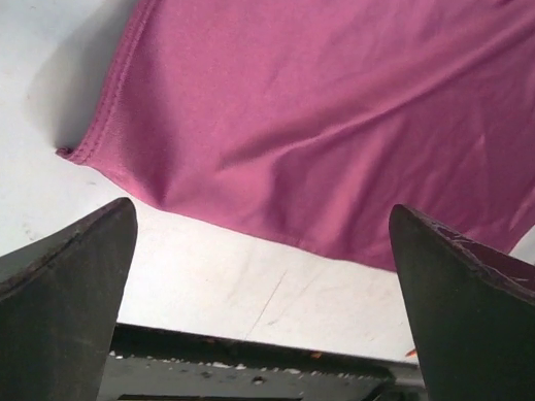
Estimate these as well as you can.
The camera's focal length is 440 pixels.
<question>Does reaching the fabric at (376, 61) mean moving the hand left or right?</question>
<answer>right</answer>
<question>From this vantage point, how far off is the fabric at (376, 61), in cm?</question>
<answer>24.1</answer>
